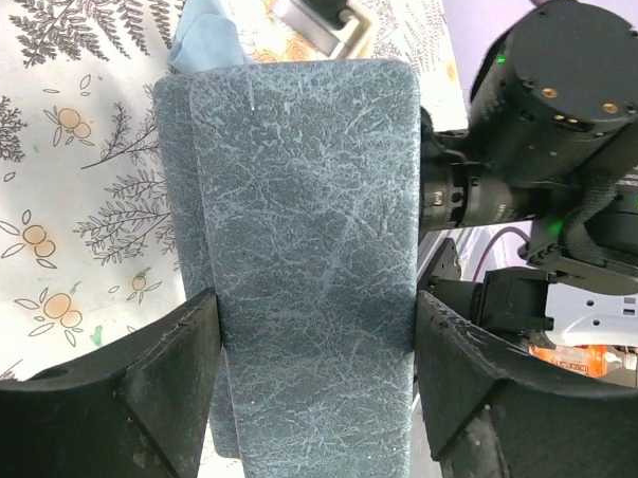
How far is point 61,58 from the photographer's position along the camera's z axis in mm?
206

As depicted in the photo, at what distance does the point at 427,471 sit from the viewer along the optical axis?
1.752ft

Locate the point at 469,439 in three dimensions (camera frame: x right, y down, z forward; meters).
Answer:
(0.031, 0.042, 0.084)

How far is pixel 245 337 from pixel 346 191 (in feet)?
0.194

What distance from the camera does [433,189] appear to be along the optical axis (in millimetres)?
213

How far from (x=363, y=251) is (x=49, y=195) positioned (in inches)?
6.54

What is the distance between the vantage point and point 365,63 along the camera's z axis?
0.113 meters

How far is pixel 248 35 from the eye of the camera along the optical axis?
299 mm

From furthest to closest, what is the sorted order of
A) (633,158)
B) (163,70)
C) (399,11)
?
(399,11), (163,70), (633,158)

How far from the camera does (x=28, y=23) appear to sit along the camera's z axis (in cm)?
19.5

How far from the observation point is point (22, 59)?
19.4 cm

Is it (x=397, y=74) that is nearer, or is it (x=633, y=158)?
(x=397, y=74)

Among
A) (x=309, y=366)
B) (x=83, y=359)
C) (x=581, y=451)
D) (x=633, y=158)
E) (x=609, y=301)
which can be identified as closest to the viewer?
(x=581, y=451)

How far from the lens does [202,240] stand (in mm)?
144

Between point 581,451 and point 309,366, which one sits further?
point 309,366

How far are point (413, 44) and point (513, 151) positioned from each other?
37.4 centimetres

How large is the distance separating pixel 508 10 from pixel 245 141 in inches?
22.66

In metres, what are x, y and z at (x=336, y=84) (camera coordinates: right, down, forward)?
(0.005, -0.043, 0.114)

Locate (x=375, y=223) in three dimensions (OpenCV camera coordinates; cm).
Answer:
(1.7, -0.5, 12.6)

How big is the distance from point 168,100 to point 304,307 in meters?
0.078

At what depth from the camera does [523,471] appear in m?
0.064

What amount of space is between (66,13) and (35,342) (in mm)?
164

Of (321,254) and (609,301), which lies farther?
(609,301)
